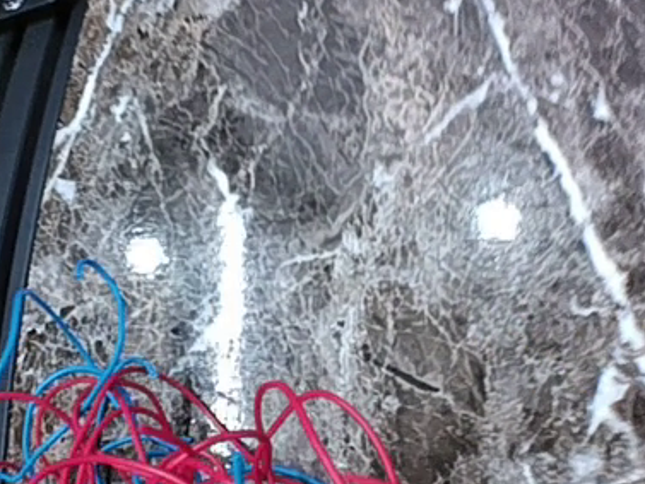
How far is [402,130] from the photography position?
0.199 meters

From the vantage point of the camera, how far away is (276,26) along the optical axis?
22.9cm

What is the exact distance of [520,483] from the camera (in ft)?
0.494

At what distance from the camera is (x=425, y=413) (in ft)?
0.537

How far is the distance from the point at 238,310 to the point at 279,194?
4.2 centimetres

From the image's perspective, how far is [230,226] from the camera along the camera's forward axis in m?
0.199

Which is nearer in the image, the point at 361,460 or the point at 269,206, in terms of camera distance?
the point at 361,460

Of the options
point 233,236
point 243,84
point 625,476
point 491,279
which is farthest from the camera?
point 243,84

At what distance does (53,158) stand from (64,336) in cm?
8.0

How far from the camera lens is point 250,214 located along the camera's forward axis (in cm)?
19.9

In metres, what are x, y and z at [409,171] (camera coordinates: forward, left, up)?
(0.193, -0.029, 0.023)

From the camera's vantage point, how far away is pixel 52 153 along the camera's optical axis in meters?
0.231

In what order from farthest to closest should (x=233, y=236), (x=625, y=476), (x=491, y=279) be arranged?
(x=233, y=236) → (x=491, y=279) → (x=625, y=476)

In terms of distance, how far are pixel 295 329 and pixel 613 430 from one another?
10.2 centimetres

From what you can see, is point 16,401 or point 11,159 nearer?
point 16,401

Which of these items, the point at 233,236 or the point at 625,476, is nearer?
the point at 625,476

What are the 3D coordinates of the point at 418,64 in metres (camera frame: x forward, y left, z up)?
(0.208, -0.036, 0.065)

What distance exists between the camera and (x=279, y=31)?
22.7 centimetres

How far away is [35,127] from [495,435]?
0.226 meters

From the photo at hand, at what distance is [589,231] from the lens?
0.567 ft

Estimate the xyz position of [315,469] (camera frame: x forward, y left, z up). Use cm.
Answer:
(16.3, 0.1, -6.6)

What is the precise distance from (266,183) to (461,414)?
3.95 inches

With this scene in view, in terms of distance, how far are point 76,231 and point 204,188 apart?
2.16 inches
